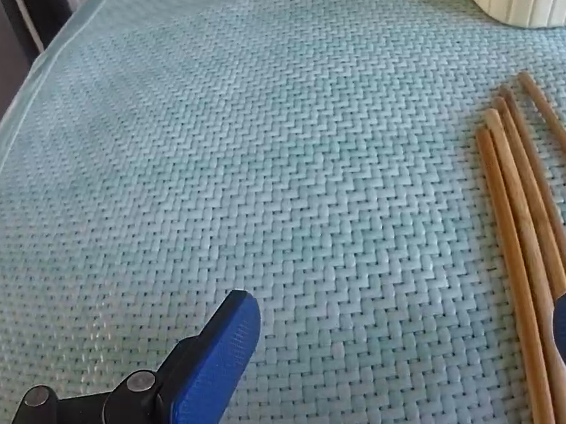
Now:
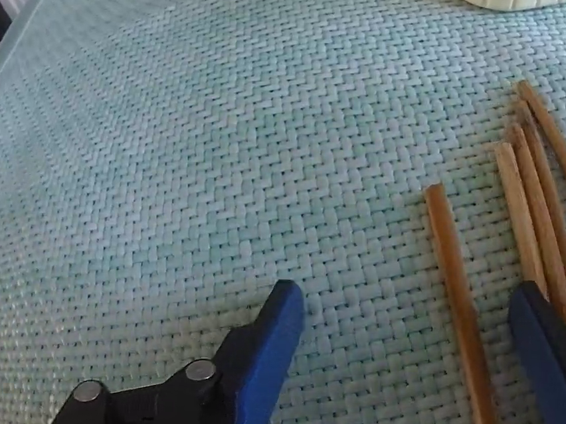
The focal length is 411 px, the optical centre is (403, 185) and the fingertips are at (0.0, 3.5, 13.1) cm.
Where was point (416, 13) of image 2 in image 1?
[454, 23]
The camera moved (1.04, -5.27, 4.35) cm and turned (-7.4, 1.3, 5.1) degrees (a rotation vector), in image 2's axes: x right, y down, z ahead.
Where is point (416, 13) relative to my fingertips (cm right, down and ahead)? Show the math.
In image 1: (454, 23)
Lens distortion: small
With the camera's turn undone = (454, 23) rotated by (7.4, -1.3, -5.1) degrees = (430, -45)
Shift in y = -45 − 13 = -58 px
Pixels from centre = -45 − 185 = -230 px
Depth = (focal length × move down − pixels from centre × move ahead) / shift = (411 × (-5.27) − (-230) × 4.35) / (-58) = (-2165.97 − (-1000.5)) / (-58) = -1165.47 / (-58) = 20.1 cm
Right of the camera ≈ 0.6 cm
Down from the camera ≈ -9.0 cm
Offset = (right, down, depth) − fingertips = (0.6, -9.0, 20.1) − (0.0, 3.5, 13.1) = (0.6, -12.5, 7.0) cm
If I closed now, would that point be between the fingertips? no
